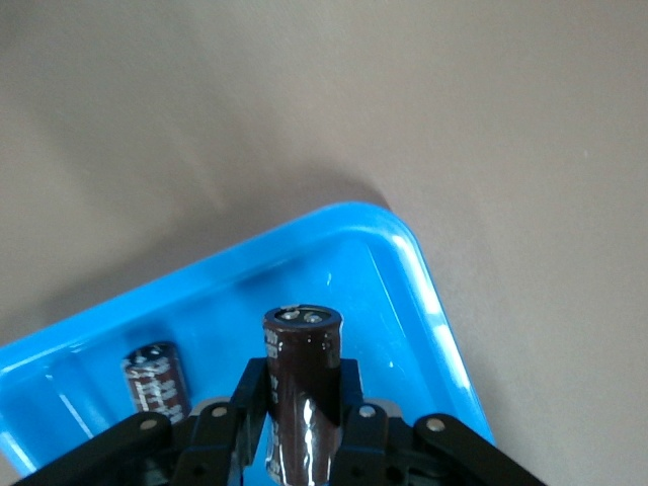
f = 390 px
distance camera pixel (363, 132)
Use cm. Leave out the unit.
Answer:
20.8
What distance is the dark-brown electrolytic capacitor at (302, 349) from the camera at? Use cm. Leave out the unit.
Answer:
13.5
In three-dimensional space, how far apart are the dark-brown electrolytic capacitor at (302, 349) and pixel (278, 177)? Use cm. Leave out the unit.
Answer:
10.9
